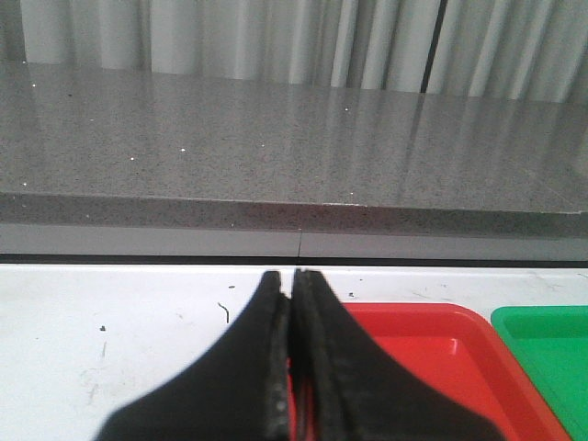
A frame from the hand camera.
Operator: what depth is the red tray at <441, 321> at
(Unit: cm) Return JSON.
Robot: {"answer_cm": 49.5}
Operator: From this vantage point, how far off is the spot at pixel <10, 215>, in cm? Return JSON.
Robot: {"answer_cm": 52.2}
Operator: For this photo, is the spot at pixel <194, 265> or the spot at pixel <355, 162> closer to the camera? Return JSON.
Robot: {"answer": "spot at pixel <194, 265>"}
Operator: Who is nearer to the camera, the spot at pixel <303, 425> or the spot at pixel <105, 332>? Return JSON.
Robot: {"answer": "spot at pixel <303, 425>"}
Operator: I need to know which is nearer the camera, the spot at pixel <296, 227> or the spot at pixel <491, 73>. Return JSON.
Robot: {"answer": "spot at pixel <296, 227>"}
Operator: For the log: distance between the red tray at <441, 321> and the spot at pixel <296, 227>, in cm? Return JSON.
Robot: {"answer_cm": 20.1}
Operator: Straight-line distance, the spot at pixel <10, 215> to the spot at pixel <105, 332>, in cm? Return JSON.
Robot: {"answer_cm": 18.6}
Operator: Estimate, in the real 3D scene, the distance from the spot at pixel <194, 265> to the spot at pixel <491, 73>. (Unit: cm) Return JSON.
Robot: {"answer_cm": 98.8}
